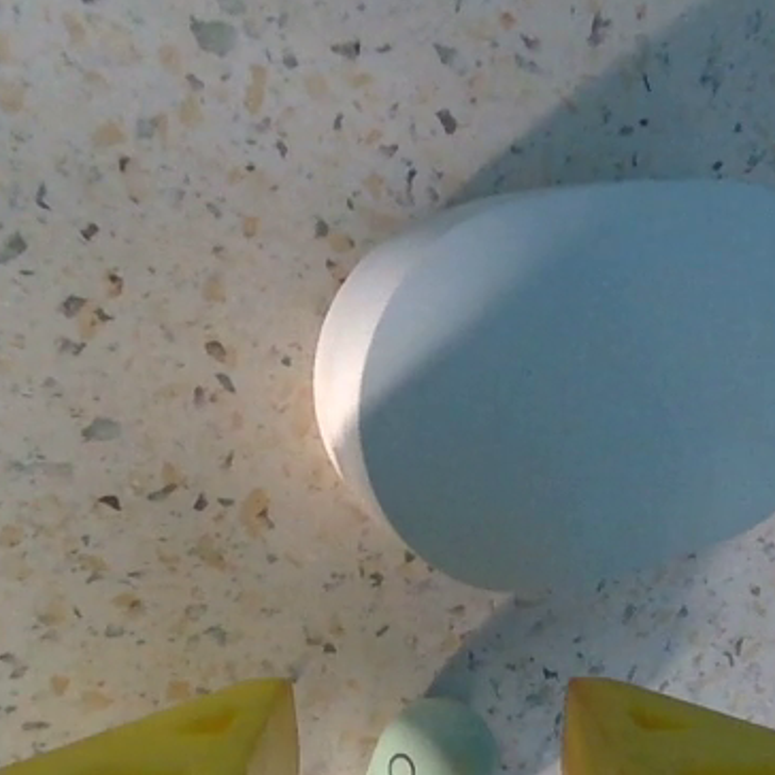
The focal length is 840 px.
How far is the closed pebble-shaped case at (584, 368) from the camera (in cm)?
8.6
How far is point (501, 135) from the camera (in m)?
0.100
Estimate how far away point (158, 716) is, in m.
0.080
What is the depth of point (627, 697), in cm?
8.4
